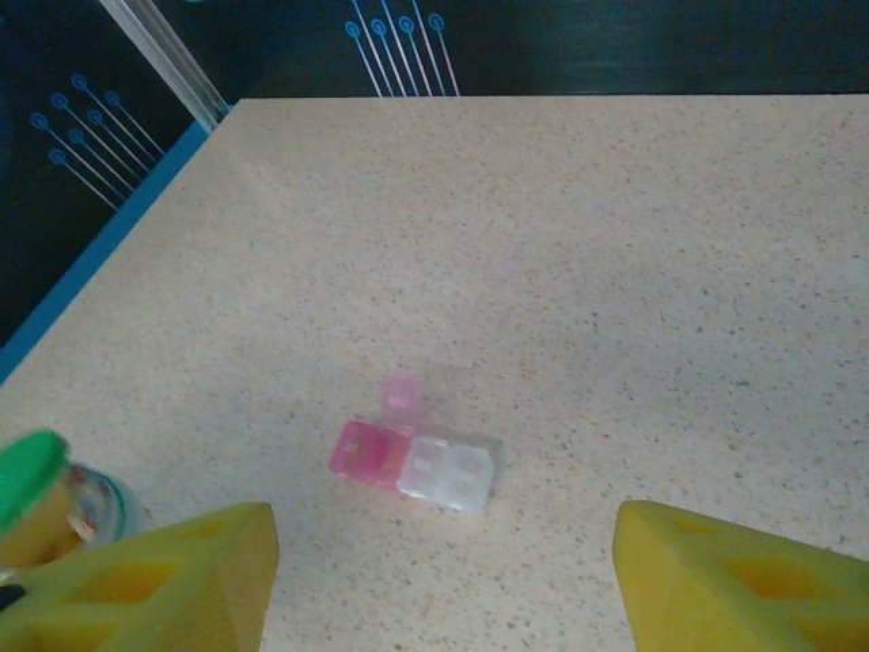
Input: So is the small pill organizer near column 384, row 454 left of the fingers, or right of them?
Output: It's left for the small pill organizer near column 384, row 454.
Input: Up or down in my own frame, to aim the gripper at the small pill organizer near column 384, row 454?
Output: Move the gripper down.
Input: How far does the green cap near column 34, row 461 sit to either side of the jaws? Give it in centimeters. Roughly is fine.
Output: That's 11 centimeters to the left.
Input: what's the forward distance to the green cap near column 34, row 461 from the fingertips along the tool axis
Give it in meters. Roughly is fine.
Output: The green cap near column 34, row 461: 0.05 meters.
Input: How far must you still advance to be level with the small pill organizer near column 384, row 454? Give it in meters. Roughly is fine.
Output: 0.23 meters from the fingertips.
